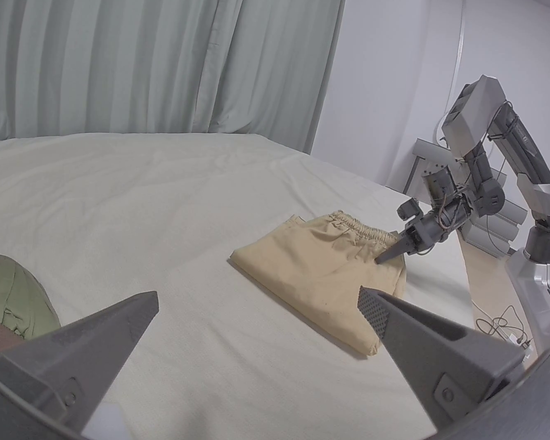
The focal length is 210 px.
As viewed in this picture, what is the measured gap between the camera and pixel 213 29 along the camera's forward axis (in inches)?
35.09

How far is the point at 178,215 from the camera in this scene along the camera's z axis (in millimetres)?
422

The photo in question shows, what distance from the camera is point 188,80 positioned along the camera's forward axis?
1.025 metres

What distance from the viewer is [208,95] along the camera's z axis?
3.681ft

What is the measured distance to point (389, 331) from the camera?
7.9 cm

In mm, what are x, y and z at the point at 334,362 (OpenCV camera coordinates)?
(77, 182, 247)

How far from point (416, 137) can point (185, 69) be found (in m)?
2.352

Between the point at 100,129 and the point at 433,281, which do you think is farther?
the point at 100,129

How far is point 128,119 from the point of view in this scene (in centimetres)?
88.0

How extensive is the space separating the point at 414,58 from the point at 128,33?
2.475m

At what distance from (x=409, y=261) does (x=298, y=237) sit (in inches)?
12.27

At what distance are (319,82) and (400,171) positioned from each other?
1.329m

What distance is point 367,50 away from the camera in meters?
1.636

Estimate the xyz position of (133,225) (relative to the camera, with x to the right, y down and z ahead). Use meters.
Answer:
(-0.260, 0.016, 0.350)

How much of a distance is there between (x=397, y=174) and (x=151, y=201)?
249.4 centimetres

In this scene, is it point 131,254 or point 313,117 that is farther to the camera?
point 313,117

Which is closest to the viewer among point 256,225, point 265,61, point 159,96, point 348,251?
point 348,251

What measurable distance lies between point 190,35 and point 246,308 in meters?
1.325

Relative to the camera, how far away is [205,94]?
1107 mm

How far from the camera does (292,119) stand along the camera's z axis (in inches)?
71.21

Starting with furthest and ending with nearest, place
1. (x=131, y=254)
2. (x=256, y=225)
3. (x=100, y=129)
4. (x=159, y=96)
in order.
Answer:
(x=159, y=96) → (x=100, y=129) → (x=256, y=225) → (x=131, y=254)

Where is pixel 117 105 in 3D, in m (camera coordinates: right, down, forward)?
(-0.777, -0.544, 0.788)

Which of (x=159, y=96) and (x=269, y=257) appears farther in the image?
(x=159, y=96)
